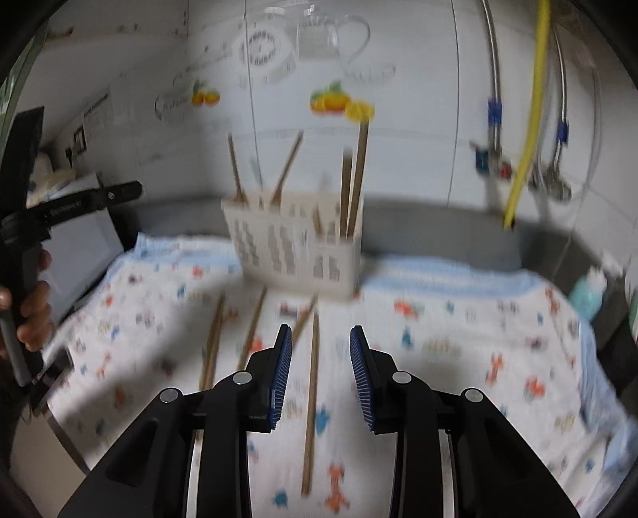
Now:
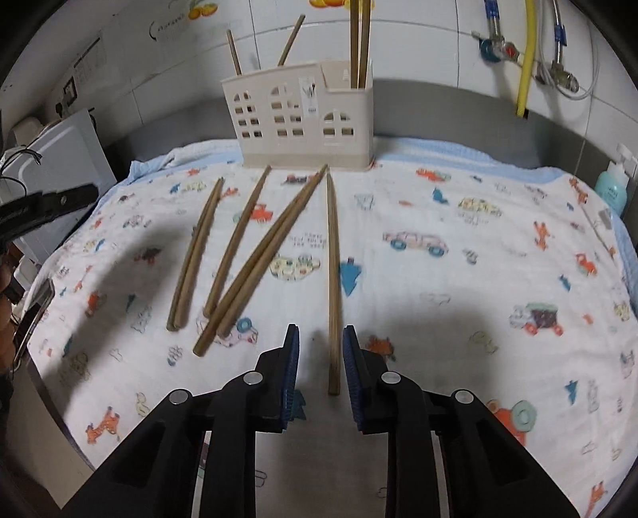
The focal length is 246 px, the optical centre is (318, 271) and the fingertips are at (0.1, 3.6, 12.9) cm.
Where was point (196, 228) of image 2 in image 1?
[206, 354]
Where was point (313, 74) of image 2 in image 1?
[305, 225]
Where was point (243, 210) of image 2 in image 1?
[243, 340]
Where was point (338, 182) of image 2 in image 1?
[323, 320]
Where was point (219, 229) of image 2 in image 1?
[224, 360]
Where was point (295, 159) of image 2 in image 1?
[288, 286]
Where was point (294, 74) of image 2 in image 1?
[288, 220]
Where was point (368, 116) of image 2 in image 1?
[354, 260]
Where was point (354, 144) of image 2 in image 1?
[339, 287]
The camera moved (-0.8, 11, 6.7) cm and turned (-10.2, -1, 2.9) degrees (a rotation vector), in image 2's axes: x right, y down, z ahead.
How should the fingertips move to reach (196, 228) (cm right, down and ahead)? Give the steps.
Match in image 1: (206, 354)
Lens distortion: too large to triangulate
Estimated depth ≈ 23.7 cm
Right of the camera ≈ -13.0 cm
Down from the camera ≈ -4.6 cm
From the fingertips = (right, down, depth) - fingertips = (-13.0, -4.6, 23.7) - (0.1, 3.6, 12.9) = (-13.1, -8.2, 10.8) cm
Is that point where the fingertips would close? no
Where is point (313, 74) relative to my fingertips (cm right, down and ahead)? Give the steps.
Match in image 1: (305, 225)
Lens distortion: too large to triangulate
Estimated depth ≈ 20.4 cm
Right of the camera ≈ -0.6 cm
Down from the camera ≈ -21.4 cm
From the fingertips = (right, down, depth) - fingertips = (-0.6, -21.4, 20.4) - (0.1, 3.6, 12.9) = (-0.7, -25.0, 7.5) cm
Is that point where the fingertips would close? no
